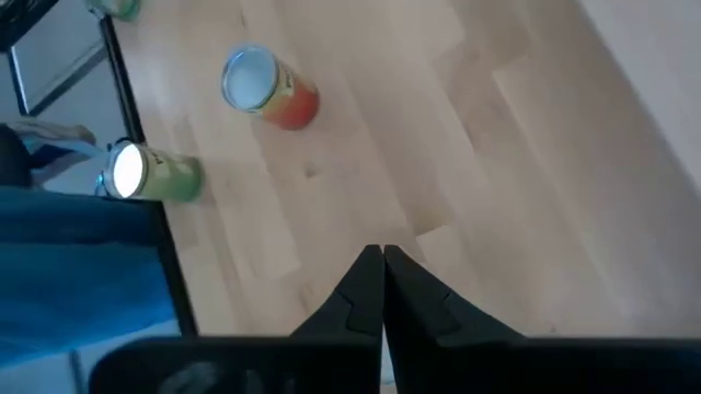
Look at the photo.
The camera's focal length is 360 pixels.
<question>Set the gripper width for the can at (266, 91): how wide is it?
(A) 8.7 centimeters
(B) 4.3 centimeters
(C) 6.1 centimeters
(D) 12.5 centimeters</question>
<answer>(C)</answer>
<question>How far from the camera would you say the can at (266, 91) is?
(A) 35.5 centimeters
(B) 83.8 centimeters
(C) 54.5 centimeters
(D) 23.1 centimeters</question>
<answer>(A)</answer>
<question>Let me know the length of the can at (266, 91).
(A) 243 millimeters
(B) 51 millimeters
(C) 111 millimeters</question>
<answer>(C)</answer>
